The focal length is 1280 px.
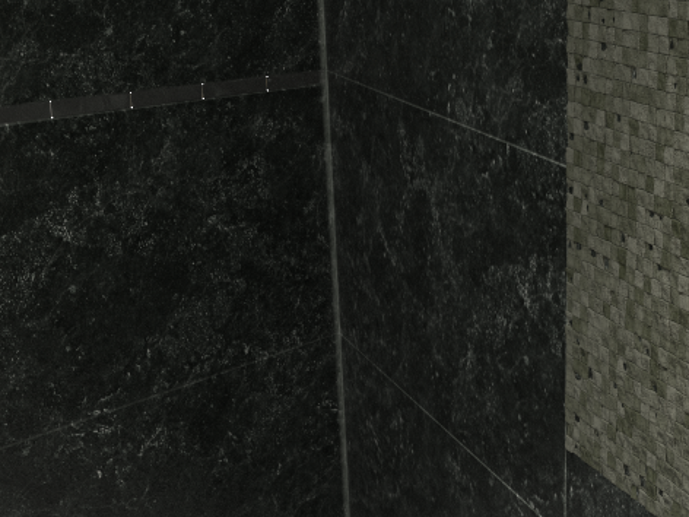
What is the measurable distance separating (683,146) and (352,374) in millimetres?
1433

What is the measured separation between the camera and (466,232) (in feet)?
6.71

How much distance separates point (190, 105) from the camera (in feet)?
7.99

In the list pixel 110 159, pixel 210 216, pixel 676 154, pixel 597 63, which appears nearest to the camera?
pixel 676 154

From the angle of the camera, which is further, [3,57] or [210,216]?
[210,216]

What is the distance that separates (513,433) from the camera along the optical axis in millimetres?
1963

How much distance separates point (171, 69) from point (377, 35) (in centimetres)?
36

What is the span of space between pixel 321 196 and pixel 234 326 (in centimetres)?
32

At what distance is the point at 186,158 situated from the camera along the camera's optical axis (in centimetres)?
245

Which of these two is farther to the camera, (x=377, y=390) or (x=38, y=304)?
(x=377, y=390)

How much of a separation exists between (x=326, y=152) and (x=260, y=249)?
0.25 metres

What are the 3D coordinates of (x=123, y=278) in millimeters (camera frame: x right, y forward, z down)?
(-373, 2393, 38)

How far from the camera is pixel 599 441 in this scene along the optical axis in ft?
5.52

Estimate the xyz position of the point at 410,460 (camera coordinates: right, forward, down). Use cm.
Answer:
(12, 244, 38)

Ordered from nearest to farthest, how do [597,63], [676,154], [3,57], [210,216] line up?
1. [676,154]
2. [597,63]
3. [3,57]
4. [210,216]

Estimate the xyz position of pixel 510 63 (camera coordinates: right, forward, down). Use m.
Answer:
(0.23, 1.82, -0.28)

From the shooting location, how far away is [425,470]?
7.78 ft

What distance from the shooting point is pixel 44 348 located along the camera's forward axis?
7.57 feet

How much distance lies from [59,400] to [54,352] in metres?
0.09

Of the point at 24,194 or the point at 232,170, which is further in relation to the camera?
the point at 232,170

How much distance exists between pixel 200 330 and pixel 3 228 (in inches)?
17.4

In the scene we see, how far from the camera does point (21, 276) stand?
7.41 ft

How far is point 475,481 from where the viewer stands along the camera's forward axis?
2.14 m
